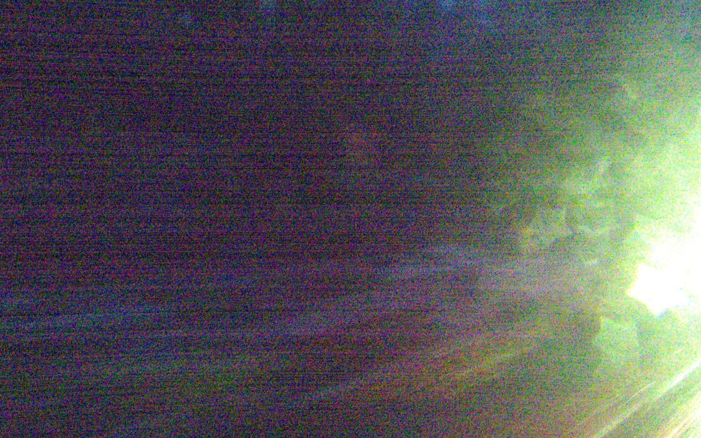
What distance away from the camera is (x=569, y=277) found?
756 centimetres

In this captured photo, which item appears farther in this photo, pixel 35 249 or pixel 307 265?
pixel 307 265

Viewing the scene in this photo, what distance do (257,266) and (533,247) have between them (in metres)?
5.26

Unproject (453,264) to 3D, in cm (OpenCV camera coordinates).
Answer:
(161, 68, 793)

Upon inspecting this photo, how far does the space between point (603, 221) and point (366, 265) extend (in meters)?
9.37

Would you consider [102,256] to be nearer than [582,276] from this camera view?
Yes

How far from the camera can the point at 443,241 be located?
9.76 m

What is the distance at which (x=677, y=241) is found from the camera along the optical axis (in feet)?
38.7

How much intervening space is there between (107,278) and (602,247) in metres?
8.58

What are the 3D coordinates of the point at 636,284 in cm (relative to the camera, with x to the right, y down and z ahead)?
(426, 93, 768)

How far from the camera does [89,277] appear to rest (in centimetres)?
469

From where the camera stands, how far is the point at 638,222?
1404 cm

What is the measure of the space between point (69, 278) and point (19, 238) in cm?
189

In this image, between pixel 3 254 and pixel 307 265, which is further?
pixel 307 265

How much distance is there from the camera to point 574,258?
8.60m

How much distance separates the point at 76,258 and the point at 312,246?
3.26m

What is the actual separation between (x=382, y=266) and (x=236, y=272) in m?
2.46

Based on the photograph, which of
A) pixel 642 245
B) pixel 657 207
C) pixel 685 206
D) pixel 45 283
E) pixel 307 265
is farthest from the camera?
pixel 685 206

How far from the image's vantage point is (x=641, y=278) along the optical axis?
797 centimetres

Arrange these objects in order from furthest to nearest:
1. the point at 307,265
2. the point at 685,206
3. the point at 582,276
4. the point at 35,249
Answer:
the point at 685,206
the point at 582,276
the point at 307,265
the point at 35,249

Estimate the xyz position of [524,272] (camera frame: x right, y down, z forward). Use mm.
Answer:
(2662, 786, 7801)

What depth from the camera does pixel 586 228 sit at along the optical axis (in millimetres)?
12424

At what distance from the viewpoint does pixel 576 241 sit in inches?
387
